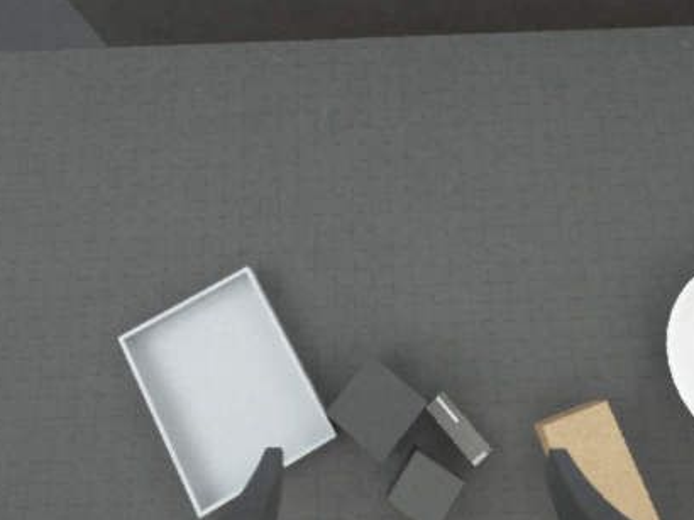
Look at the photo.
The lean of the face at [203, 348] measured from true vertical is 90 deg.
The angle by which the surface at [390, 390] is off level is 0 deg.
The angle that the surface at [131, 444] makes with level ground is 0 deg.
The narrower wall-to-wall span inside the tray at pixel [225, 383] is 11 centimeters.
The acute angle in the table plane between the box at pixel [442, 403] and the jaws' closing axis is 49 deg.
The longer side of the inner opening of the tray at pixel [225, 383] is 14 centimeters.
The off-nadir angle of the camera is 12 deg.
